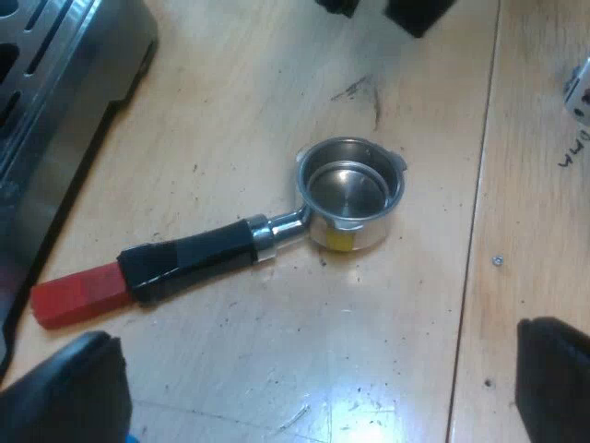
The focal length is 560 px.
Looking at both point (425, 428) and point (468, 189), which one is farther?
point (468, 189)

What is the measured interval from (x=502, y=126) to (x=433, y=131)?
0.147 ft

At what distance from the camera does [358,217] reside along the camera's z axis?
313 millimetres

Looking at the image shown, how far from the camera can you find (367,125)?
0.369 metres

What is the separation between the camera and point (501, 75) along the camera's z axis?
387 mm

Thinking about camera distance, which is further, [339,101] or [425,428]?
[339,101]

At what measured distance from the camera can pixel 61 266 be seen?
0.324 metres

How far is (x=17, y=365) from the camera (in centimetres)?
29.7

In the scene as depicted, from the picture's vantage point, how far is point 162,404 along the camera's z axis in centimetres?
28.6

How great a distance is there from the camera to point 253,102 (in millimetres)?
380

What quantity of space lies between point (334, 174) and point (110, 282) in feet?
0.446

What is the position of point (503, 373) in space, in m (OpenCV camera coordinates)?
(0.104, 0.071, 0.291)

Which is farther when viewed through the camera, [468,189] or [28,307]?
[468,189]

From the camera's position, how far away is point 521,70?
0.389 metres

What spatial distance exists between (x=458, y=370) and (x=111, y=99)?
0.848ft

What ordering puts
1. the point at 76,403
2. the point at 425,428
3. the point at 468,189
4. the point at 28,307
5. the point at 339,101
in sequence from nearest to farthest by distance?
the point at 76,403
the point at 425,428
the point at 28,307
the point at 468,189
the point at 339,101

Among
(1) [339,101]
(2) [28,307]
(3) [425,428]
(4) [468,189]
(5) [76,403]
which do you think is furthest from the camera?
(1) [339,101]

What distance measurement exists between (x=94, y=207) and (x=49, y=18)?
4.51 inches

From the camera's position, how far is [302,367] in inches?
11.58

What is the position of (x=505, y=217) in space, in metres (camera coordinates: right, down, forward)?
(0.121, -0.011, 0.335)

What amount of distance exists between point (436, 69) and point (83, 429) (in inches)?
13.88

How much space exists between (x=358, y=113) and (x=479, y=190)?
94 mm

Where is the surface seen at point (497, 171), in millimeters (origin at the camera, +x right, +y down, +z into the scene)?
(121, -40, 350)
